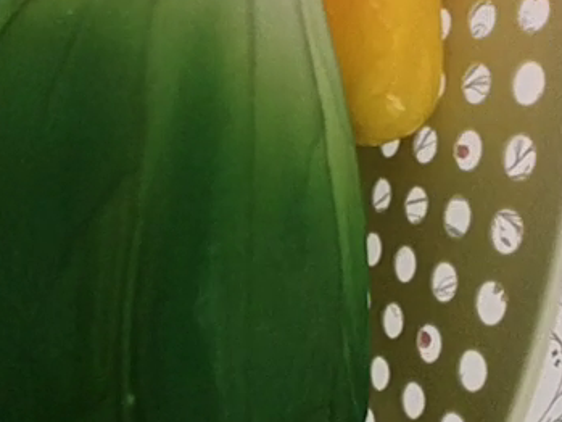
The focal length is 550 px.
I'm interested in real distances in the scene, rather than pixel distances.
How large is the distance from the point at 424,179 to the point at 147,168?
0.084 meters

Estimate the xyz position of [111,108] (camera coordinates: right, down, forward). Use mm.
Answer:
(-20, -12, 63)

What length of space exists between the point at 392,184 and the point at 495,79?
0.042m

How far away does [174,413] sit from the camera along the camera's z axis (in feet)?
0.216

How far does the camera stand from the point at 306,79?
7.6 cm

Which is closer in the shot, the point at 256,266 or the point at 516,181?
the point at 256,266

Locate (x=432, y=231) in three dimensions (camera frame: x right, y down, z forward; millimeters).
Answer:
(36, 5, 126)

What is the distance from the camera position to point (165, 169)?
0.212 feet

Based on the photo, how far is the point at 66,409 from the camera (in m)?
0.062

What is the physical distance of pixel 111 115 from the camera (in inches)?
2.49

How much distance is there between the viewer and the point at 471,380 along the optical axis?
0.110 meters

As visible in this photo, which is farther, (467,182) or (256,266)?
(467,182)

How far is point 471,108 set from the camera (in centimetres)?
11.7

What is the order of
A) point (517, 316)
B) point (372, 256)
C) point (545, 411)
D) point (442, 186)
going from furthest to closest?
point (545, 411), point (372, 256), point (442, 186), point (517, 316)

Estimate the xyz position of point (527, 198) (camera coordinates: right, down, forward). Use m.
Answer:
(0.049, -0.002, 0.101)

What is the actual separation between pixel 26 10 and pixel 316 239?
0.052 metres

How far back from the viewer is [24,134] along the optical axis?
0.061 meters

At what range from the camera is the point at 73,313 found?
0.202 feet

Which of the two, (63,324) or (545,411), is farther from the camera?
(545,411)

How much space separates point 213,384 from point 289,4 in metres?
0.054

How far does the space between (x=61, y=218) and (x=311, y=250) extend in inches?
1.33

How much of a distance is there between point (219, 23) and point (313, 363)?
0.048 m

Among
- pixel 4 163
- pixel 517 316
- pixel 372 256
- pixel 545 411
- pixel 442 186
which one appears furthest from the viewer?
pixel 545 411
